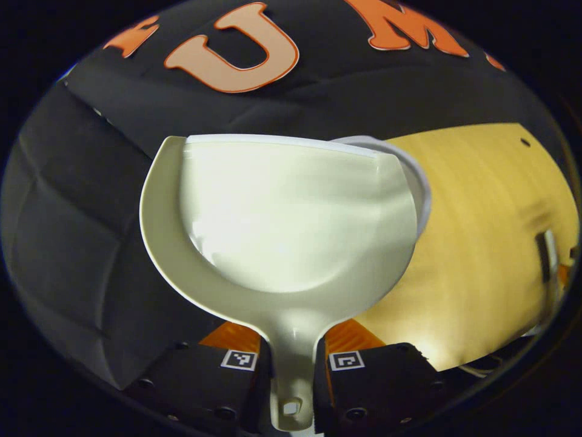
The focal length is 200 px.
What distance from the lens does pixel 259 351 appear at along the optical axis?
74 mm

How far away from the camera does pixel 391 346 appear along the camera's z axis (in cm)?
6.1

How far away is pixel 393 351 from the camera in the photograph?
57 mm

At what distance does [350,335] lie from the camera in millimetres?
85

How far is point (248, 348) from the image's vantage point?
0.07 m

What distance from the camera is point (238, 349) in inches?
2.88

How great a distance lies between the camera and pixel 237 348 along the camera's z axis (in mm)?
74

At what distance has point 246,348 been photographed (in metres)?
0.08

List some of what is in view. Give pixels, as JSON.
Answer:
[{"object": "dustpan", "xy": [289, 224]}, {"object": "desk", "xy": [483, 243]}, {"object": "garbage bin", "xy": [417, 176]}]
